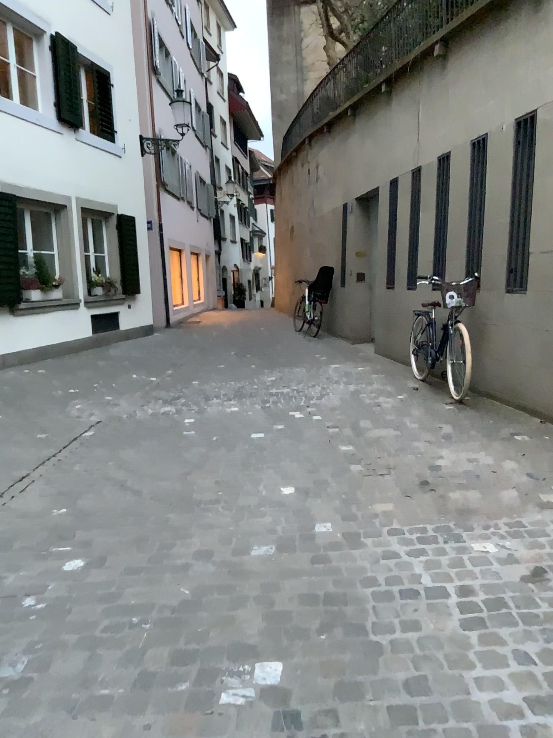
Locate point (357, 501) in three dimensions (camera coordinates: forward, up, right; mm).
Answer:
(3273, -751, 437)

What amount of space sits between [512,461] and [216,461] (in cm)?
187

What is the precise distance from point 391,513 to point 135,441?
7.64ft

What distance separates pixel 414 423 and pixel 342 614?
2.58 meters

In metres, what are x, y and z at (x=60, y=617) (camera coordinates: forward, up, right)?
(2.36, -0.98, -0.83)

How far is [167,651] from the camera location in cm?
209

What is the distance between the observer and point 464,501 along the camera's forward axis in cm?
314

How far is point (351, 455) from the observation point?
4039 millimetres

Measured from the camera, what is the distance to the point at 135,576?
263 centimetres

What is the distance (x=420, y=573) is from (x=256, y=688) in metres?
0.88

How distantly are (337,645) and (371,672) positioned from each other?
0.17m

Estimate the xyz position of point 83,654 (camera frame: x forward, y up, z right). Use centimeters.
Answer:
(211, -101, -66)

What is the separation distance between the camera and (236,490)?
3.58 metres

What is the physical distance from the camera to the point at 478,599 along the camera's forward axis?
7.37 ft

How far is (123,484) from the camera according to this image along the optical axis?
3797 mm

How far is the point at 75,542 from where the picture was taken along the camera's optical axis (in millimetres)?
3027

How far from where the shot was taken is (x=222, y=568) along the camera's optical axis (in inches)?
104
